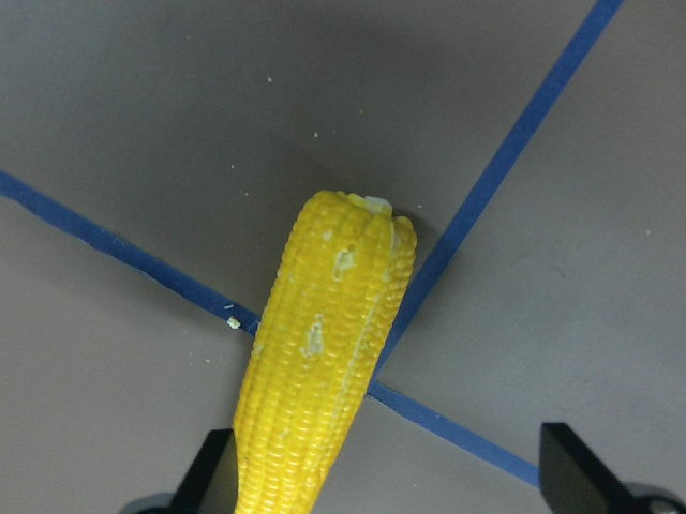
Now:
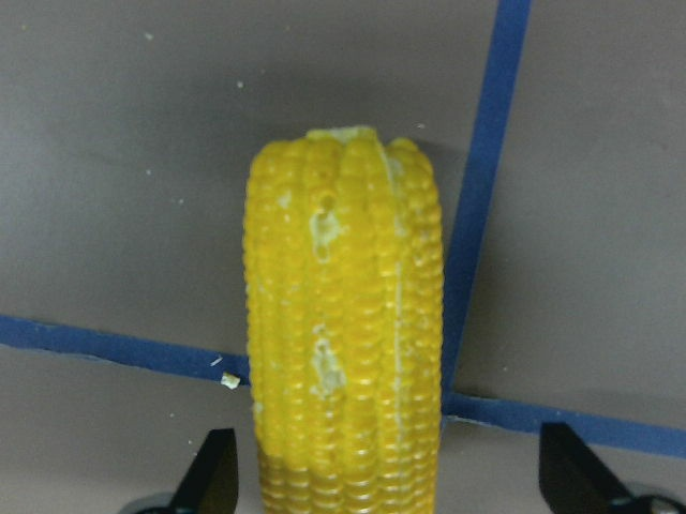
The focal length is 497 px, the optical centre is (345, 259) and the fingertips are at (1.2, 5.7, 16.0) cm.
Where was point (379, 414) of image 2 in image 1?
[334, 377]
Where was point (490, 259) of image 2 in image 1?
[431, 305]
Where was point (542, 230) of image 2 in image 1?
[470, 299]
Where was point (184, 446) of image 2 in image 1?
[186, 356]
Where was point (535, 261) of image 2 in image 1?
[458, 316]
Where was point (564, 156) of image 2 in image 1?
[501, 259]
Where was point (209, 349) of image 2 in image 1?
[226, 297]
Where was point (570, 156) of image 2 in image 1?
[505, 260]
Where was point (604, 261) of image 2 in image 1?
[500, 332]
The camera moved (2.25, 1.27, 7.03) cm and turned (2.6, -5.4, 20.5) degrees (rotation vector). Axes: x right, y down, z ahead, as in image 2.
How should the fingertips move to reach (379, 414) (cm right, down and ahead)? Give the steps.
Same point in image 1: (334, 377)
Lens distortion: small
Corrected for the turn = (334, 377) rotated by (-2.6, 5.4, -20.5) degrees = (427, 389)
Shift in x = 427 - 379 = 48 px
Pixels from centre = 427 - 345 = 82 px
Depth = (focal length * move right - pixels from centre * move ahead) / shift = (497 * 2.25 - 82 * 7.03) / 48 = (1118.25 - 576.46) / 48 = 541.79 / 48 = 11.3 cm
Right of the camera = (x - centre x) * depth / focal length = (379 - 345) * 11.3 / 497 = 0.8 cm
Down from the camera = (y - centre y) * depth / focal length = (414 - 259) * 11.3 / 497 = 3.5 cm
From the fingertips = (right, down, depth) - fingertips = (0.8, 3.5, 11.3) - (1.2, 5.7, 16.0) = (-0.4, -2.2, -4.7) cm
If I closed now, would that point be between the fingertips? no
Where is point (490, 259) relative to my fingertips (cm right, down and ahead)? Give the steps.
Same point in image 1: (431, 305)
Lens distortion: small
Corrected for the turn = (431, 305) rotated by (-2.6, 5.4, -20.5) degrees = (495, 286)
Shift in y = 286 - 259 = 27 px
Pixels from centre = 286 - 259 = 27 px
Depth = (focal length * move down - pixels from centre * move ahead) / shift = (497 * 1.27 - 27 * 7.03) / 27 = (631.19 - 189.81) / 27 = 441.38 / 27 = 16.3 cm
Right of the camera = (x - centre x) * depth / focal length = (490 - 345) * 16.3 / 497 = 4.8 cm
Down from the camera = (y - centre y) * depth / focal length = (259 - 259) * 16.3 / 497 = 0.0 cm
From the fingertips = (right, down, depth) - fingertips = (4.8, 0.0, 16.3) - (1.2, 5.7, 16.0) = (3.6, -5.7, 0.3) cm
If I closed now, would that point be between the fingertips? no
